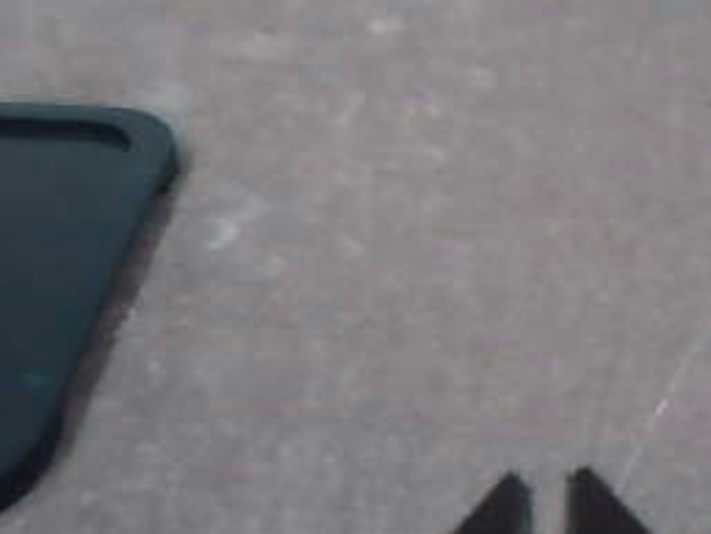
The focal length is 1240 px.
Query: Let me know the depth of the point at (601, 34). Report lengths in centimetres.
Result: roughly 45.5 centimetres
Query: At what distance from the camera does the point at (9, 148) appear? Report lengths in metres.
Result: roughly 0.384 metres
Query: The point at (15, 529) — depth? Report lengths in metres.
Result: roughly 0.271 metres
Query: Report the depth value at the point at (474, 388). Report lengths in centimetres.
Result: roughly 30.1 centimetres
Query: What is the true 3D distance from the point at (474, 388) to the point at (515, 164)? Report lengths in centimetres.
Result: roughly 10.3 centimetres
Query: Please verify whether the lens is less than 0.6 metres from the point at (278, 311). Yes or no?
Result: yes
